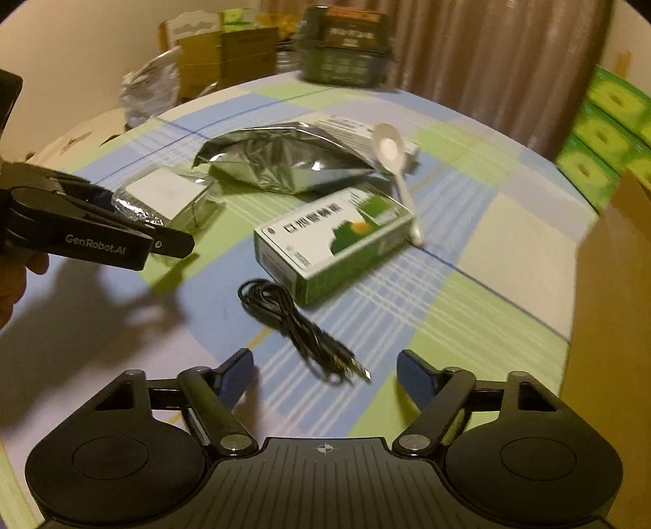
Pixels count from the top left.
Let me know the depth of the point at x=210, y=55. about 85.4 centimetres
How much farther than the point at x=84, y=311 is the white spoon located at x=393, y=150 from the camera? about 13.0 centimetres
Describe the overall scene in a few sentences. A table with a patterned cloth holds a white and green box, a silver foil packet, a small clear-wrapped package, a white spoon and a black cable. Black gripper jaws reach in from the bottom edge, and another black device marked GenRobot.AI is held at the left. Cardboard boxes and green packages sit around the edges, with a curtain behind.
So how far away from us is the point at x=503, y=87 in this picture? about 96.4 centimetres
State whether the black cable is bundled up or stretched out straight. The black cable is bundled up.
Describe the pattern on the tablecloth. Blue, green and white plaid
